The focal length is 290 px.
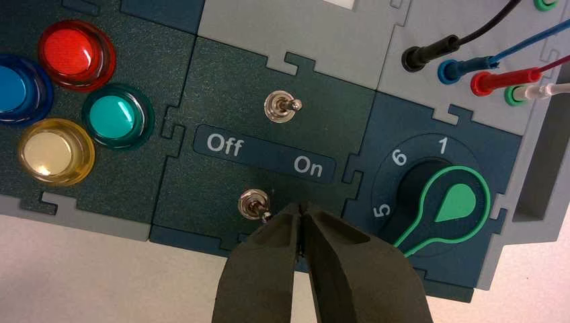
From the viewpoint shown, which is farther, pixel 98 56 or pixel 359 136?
pixel 359 136

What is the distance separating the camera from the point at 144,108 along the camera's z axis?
0.139 m

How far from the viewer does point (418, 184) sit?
0.151 metres

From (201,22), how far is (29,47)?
80mm

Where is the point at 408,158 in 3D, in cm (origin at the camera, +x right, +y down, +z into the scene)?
(7.2, -0.1, 16.5)

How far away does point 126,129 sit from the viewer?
134mm

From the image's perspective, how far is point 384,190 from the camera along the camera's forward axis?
0.165 meters

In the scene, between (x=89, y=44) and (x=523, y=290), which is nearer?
(x=89, y=44)

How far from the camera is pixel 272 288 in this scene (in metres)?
0.070

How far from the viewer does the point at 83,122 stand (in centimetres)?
13.6

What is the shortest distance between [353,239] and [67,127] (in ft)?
0.458

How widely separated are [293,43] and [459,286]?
178 millimetres

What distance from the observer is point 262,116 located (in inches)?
5.94

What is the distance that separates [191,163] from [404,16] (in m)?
0.141

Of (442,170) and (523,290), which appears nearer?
(442,170)

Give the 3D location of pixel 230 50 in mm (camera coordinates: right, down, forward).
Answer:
(-27, -56, 145)

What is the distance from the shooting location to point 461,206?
14.9 cm

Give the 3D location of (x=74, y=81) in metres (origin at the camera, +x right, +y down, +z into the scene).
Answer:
(-0.098, -0.036, 0.132)

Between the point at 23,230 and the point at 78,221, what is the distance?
0.124m

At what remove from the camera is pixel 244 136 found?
0.151 meters

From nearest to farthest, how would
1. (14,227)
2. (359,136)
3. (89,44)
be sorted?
(89,44) → (359,136) → (14,227)

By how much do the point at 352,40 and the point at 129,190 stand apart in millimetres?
141

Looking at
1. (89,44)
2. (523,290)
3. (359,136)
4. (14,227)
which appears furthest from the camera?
(523,290)
